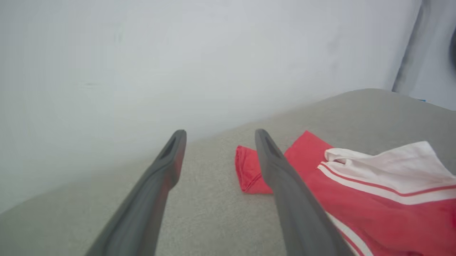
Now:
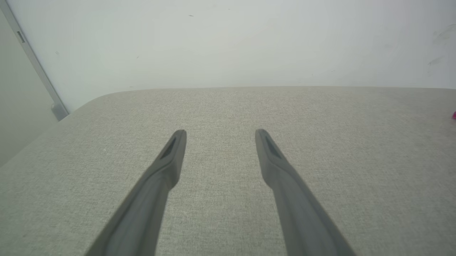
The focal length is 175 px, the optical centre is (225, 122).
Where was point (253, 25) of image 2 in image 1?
[167, 75]
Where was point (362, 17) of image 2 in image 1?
[269, 47]
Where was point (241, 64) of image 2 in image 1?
[166, 115]
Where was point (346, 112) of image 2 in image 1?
hidden
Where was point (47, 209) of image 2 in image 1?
out of view
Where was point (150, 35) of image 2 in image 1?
[41, 111]
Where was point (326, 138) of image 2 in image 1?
[270, 219]
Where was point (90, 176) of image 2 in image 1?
out of view
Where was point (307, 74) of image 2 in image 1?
[236, 107]
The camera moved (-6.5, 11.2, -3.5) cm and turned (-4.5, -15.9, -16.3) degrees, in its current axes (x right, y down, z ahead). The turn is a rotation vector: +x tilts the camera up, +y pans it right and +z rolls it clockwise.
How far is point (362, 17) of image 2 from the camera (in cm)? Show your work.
Same point in image 1: (269, 47)
Lens distortion: too large to triangulate
Depth by eye ≈ 51.9 cm
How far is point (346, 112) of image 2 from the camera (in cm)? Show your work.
Same point in image 1: hidden, so can't triangulate
Depth by eye ≈ 32.1 cm
